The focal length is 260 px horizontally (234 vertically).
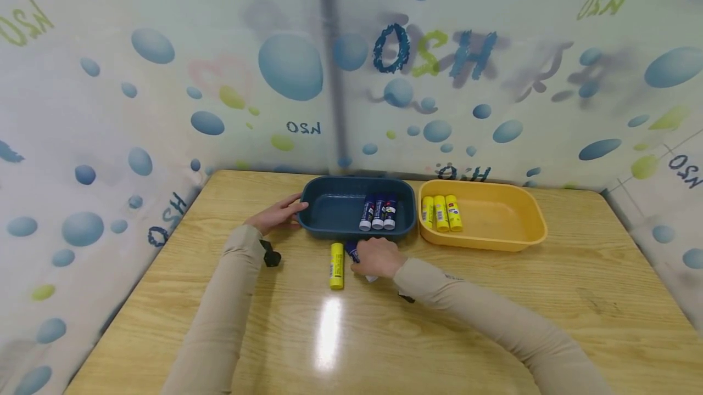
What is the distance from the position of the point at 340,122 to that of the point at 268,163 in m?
0.249

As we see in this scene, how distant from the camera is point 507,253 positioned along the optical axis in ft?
1.752

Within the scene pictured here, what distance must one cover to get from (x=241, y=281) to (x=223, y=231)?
0.820 feet

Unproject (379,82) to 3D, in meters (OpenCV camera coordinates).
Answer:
(0.043, -0.247, 0.504)

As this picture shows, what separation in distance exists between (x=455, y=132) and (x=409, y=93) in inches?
5.63

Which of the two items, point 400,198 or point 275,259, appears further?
point 400,198

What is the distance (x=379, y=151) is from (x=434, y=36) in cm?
27.8

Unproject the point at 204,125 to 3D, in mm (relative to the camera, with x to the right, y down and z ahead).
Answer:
(-347, -180, 594)

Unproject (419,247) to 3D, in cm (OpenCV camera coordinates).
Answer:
(13.3, 11.9, 55.1)

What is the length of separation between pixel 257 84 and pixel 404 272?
0.469 meters

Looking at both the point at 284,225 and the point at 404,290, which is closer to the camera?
the point at 404,290

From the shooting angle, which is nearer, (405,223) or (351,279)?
(351,279)

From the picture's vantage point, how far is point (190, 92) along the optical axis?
0.526 meters

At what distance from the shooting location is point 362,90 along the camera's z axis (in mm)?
520

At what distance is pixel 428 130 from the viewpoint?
1.891 feet

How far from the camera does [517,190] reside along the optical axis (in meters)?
0.613

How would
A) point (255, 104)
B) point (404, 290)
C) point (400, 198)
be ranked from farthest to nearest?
point (400, 198) > point (255, 104) > point (404, 290)

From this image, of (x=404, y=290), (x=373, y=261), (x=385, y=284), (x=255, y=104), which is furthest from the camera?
(x=255, y=104)

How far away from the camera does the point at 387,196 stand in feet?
2.024

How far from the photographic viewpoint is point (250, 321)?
456mm

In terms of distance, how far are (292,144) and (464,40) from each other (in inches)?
16.37

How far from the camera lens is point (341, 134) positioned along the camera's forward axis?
596 millimetres

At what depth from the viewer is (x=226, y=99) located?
544 mm
